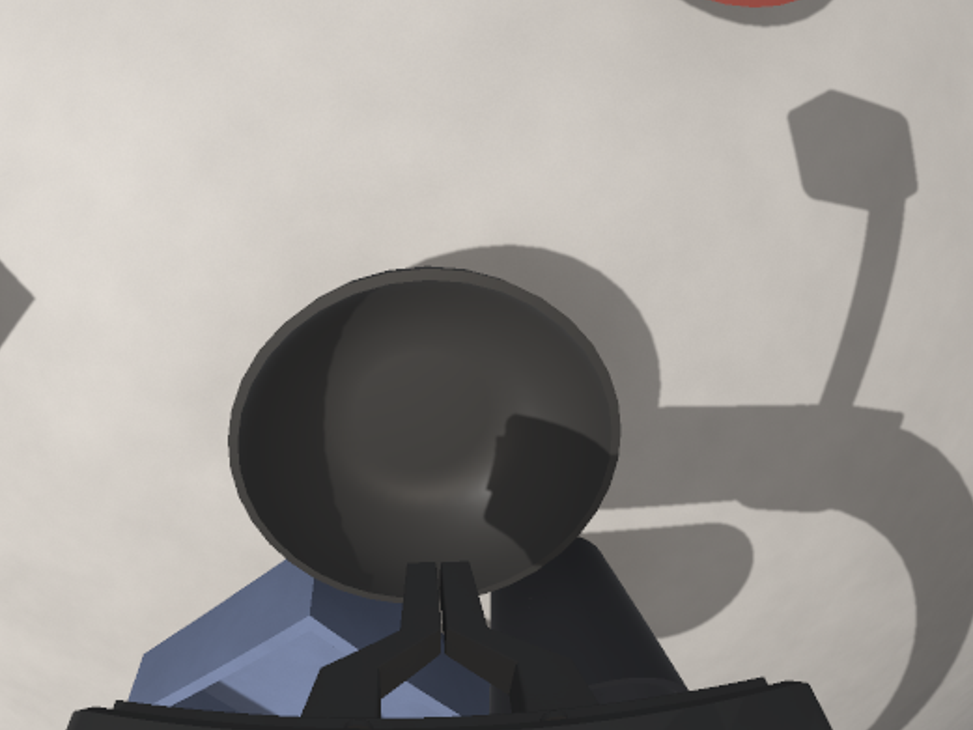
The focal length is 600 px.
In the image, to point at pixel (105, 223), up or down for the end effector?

up

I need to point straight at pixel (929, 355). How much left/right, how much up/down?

right 23.3 centimetres; up 3.1 centimetres

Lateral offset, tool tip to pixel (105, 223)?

left 10.3 centimetres

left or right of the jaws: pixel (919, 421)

right

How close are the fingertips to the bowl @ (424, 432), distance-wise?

7.0 centimetres

